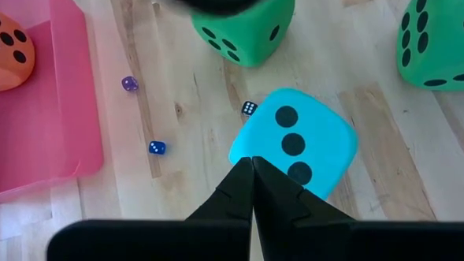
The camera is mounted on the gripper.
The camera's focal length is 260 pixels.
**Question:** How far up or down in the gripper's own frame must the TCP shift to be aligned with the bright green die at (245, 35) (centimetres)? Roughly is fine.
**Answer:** up: 5 centimetres

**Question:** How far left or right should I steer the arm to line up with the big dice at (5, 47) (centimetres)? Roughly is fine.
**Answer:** left: 28 centimetres

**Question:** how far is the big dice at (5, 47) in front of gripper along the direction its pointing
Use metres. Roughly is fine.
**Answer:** 0.22 metres

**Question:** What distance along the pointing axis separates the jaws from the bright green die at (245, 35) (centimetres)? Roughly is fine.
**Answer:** 13 centimetres

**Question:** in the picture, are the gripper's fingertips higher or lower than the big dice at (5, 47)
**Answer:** lower

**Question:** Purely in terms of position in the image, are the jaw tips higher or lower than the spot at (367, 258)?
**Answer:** higher

